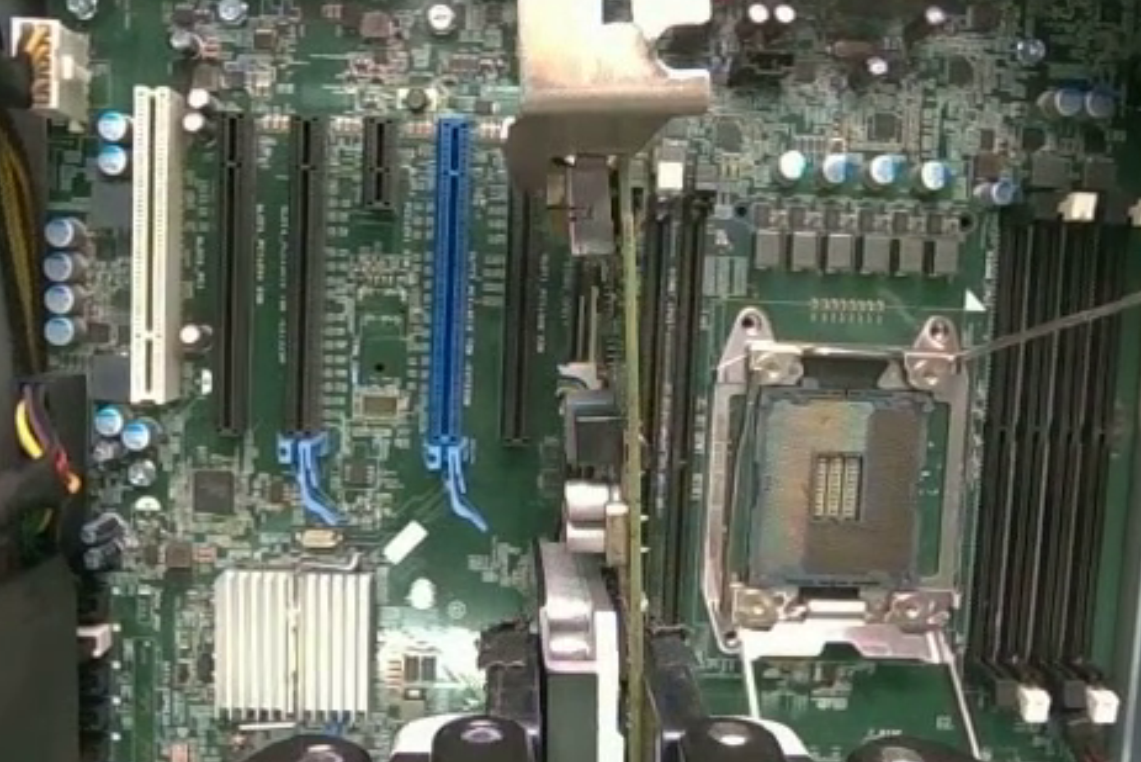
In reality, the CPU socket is 77 millimeters wide.
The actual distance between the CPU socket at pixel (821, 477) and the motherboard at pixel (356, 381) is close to 139 millimeters.
